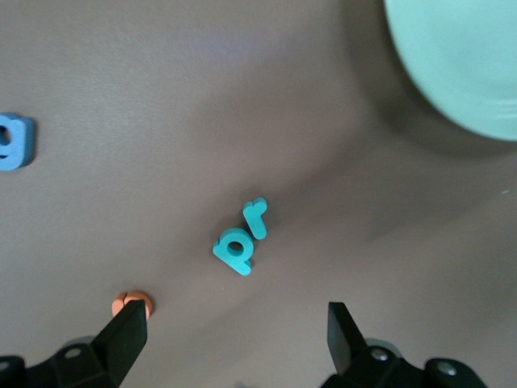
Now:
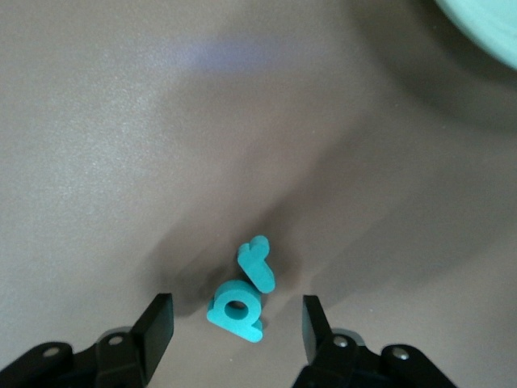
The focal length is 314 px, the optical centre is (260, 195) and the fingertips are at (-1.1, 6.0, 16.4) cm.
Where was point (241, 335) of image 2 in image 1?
[235, 268]
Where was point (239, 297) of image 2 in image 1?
[238, 239]
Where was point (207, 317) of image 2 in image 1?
[213, 250]
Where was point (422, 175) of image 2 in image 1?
[382, 174]
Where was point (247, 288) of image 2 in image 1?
[245, 234]
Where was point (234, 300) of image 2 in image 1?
[234, 241]
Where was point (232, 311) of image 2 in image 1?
[231, 249]
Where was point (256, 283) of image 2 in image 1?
[253, 231]
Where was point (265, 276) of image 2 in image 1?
[260, 226]
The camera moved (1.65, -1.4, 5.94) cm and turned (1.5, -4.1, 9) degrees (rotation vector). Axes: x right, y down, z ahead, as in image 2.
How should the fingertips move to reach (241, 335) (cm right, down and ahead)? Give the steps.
Match in image 1: (235, 268)
Lens distortion: small
With the camera's turn undone = (235, 268) rotated by (-1.5, 4.1, -9) degrees = (270, 278)
Parallax in y = 278 - 335 = -57 px
Pixels from centre = 278 - 195 = 83 px
Depth = (focal length * move down - pixels from centre * move ahead) / parallax = (314 * (-1.4) - 83 * 5.94) / (-57) = (-439.6 - 493.02) / (-57) = -932.62 / (-57) = 16.4 cm
Right of the camera = (x - centre x) * depth / focal length = (241 - 260) * 16.4 / 314 = -1.0 cm
Down from the camera = (y - centre y) * depth / focal length = (335 - 195) * 16.4 / 314 = 7.3 cm
From the fingertips = (right, down, depth) - fingertips = (-1.0, 7.3, 16.4) - (-1.1, 6.0, 16.4) = (0.1, 1.3, 0.0) cm
Between the fingers? maybe
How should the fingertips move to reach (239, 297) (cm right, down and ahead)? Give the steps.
Match in image 1: (238, 239)
Lens distortion: small
With the camera's turn undone = (238, 239) rotated by (-1.5, 4.1, -9) degrees = (268, 248)
Parallax in y = 248 - 297 = -49 px
Pixels from centre = 248 - 195 = 53 px
Depth = (focal length * move down - pixels from centre * move ahead) / parallax = (314 * (-1.4) - 53 * 5.94) / (-49) = (-439.6 - 314.82) / (-49) = -754.42 / (-49) = 15.4 cm
Right of the camera = (x - centre x) * depth / focal length = (239 - 260) * 15.4 / 314 = -1.0 cm
Down from the camera = (y - centre y) * depth / focal length = (297 - 195) * 15.4 / 314 = 5.0 cm
From the fingertips = (right, down, depth) - fingertips = (-1.0, 5.0, 15.4) - (-1.1, 6.0, 16.4) = (0.1, -1.0, -1.0) cm
Between the fingers? maybe
